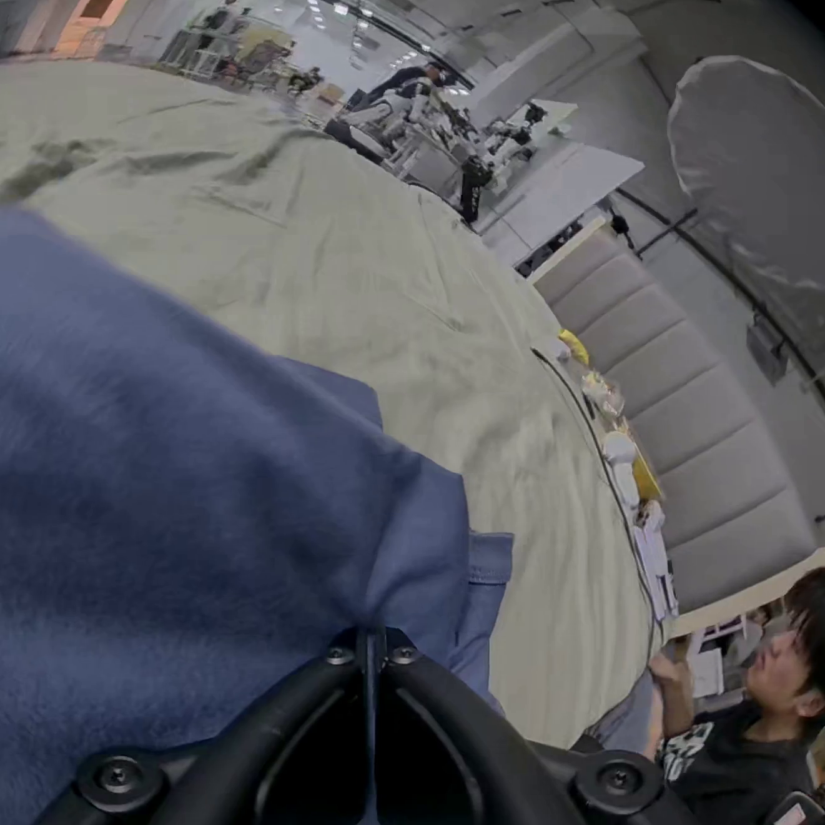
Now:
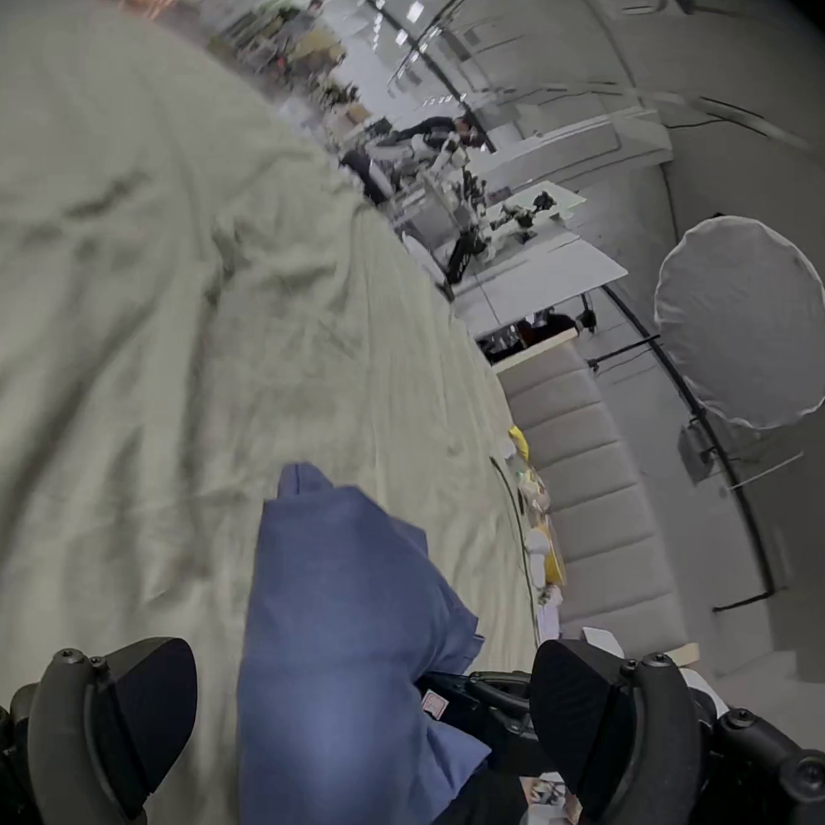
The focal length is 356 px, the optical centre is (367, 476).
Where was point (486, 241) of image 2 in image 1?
[489, 167]
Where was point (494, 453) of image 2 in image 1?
[537, 346]
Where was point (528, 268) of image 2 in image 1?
[543, 189]
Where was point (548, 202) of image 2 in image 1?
[538, 112]
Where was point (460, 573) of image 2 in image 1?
[484, 466]
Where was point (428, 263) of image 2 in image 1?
[439, 206]
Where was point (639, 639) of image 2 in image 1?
[762, 551]
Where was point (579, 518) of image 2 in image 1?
[663, 418]
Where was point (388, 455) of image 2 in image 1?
[303, 297]
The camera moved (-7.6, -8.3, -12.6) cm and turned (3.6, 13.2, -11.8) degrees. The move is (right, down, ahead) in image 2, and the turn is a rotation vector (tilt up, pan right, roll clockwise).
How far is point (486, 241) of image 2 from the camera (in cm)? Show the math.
Same point in image 1: (489, 167)
Lens distortion: too large to triangulate
Depth by eye ≈ 227.2 cm
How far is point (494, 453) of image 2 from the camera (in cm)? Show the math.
Same point in image 1: (537, 346)
Lens distortion: too large to triangulate
Depth by eye ≈ 73.9 cm
